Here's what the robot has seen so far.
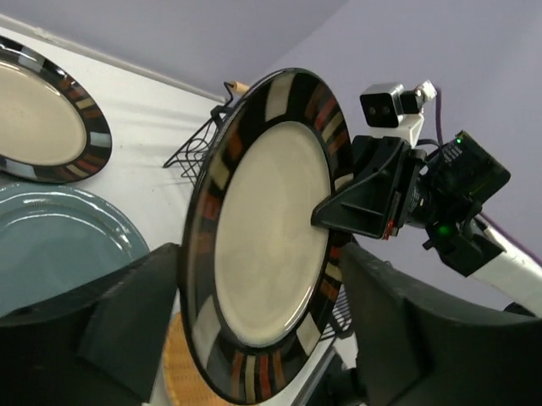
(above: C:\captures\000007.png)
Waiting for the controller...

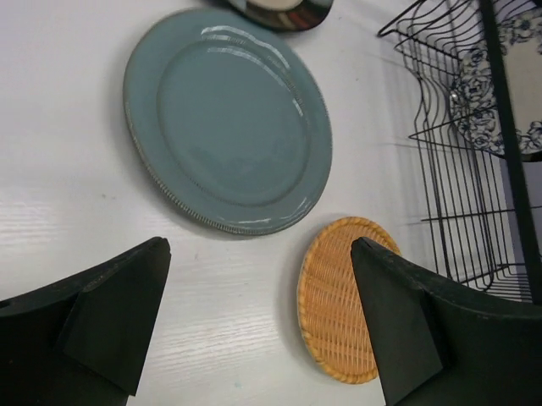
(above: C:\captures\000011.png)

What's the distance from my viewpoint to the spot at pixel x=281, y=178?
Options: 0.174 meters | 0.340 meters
0.340 meters
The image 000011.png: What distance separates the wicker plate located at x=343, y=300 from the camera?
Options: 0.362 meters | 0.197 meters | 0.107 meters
0.362 meters
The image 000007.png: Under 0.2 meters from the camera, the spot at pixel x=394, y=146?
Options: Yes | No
No
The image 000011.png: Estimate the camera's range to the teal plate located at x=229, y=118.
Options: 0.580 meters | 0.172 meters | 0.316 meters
0.316 meters
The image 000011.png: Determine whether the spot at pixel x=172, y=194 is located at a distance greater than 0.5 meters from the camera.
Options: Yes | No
No
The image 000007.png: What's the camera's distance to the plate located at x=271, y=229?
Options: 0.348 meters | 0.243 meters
0.243 meters
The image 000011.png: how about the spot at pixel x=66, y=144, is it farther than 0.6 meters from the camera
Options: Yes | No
No
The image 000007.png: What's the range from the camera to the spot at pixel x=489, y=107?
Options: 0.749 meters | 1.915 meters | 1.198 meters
0.749 meters
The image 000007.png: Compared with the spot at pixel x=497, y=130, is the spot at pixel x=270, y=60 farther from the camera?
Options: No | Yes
Yes
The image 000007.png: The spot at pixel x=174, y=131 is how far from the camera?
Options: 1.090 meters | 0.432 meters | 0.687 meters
0.687 meters
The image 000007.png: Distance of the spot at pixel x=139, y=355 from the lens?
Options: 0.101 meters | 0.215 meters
0.101 meters
